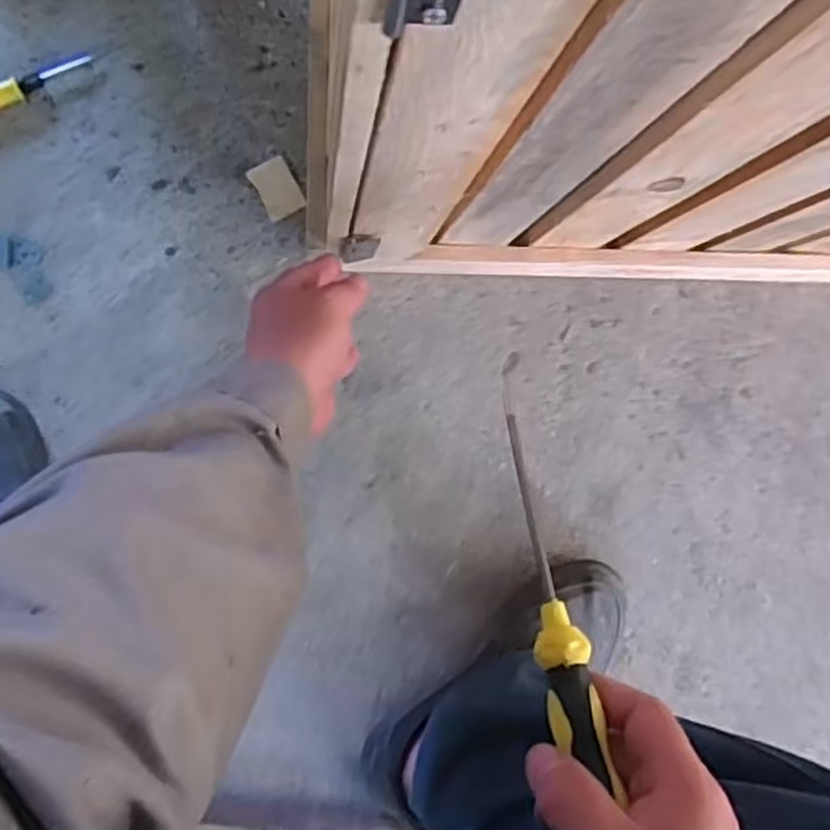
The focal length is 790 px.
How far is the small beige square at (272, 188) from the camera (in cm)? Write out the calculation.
Edge pixels: (261, 162), (292, 216)
Physical span ≈ 5.7 cm
Apparent span = √((292 − 261)² + (216 − 162)²) = 62 px
Distance = focal length × physical span / apparent span = 790 × 5.7 / 62 = 72.6 cm
